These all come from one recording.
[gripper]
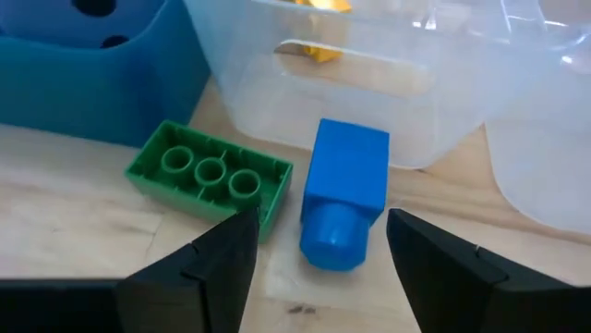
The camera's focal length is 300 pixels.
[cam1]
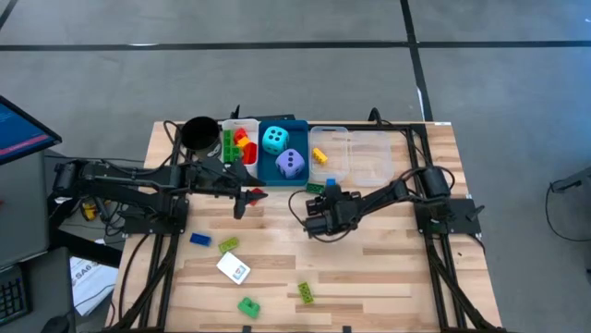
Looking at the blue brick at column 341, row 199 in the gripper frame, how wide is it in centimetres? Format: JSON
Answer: {"estimate_cm": 3.0}
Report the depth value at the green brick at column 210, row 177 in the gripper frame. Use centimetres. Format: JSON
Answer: {"estimate_cm": 13.4}
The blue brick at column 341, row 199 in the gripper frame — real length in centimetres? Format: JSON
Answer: {"estimate_cm": 6.2}
